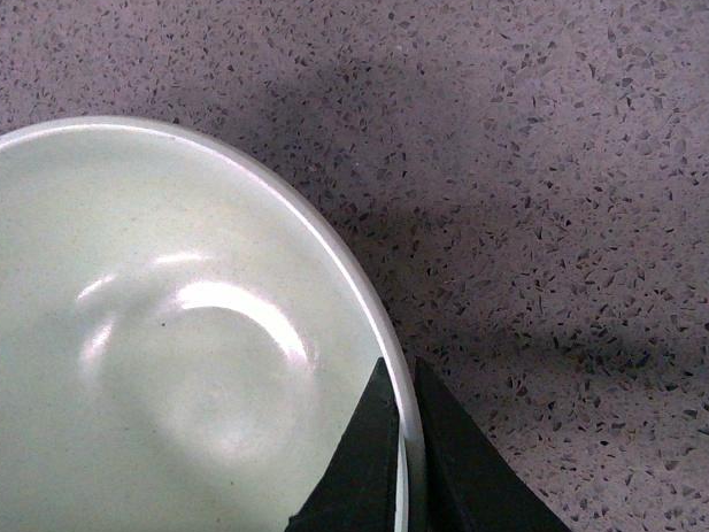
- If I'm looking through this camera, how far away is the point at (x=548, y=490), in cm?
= 11.8
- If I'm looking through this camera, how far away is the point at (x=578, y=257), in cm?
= 12.0
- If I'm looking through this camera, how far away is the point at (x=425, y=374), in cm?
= 9.2
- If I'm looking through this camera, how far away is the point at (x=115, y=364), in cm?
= 14.3
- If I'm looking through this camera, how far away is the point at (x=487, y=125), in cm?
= 12.8
